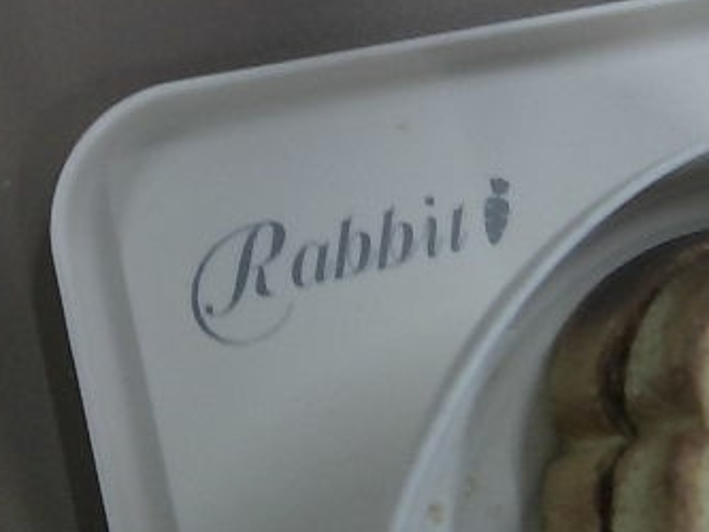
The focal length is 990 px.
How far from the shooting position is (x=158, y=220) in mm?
237

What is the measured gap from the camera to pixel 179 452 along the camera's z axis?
0.234 meters

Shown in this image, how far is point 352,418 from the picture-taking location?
0.247 m

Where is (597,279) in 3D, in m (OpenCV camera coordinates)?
(0.045, 0.002, 0.190)

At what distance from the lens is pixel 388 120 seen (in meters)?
0.257

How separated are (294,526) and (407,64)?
11.9cm

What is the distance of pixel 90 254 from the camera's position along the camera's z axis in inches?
9.00

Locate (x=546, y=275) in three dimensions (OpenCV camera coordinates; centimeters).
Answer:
(3.5, 0.2, 18.3)

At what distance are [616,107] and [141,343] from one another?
0.468 feet

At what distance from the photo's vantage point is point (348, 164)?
0.253m

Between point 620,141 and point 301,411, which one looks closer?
point 301,411

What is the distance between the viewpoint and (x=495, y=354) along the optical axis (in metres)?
0.178

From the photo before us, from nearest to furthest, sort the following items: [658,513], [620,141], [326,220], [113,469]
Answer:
1. [658,513]
2. [113,469]
3. [326,220]
4. [620,141]

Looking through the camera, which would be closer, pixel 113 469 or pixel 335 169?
pixel 113 469

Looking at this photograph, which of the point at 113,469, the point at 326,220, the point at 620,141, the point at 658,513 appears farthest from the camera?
the point at 620,141

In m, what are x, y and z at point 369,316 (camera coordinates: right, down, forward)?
(0.004, 0.012, 0.251)

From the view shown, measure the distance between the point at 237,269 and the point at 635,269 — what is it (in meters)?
0.097

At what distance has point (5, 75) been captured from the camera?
23.4 cm

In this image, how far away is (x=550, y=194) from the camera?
26.7cm

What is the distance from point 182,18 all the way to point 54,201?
0.057 meters

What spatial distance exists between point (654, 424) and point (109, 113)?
138 mm

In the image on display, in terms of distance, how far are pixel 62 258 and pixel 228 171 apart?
46 millimetres
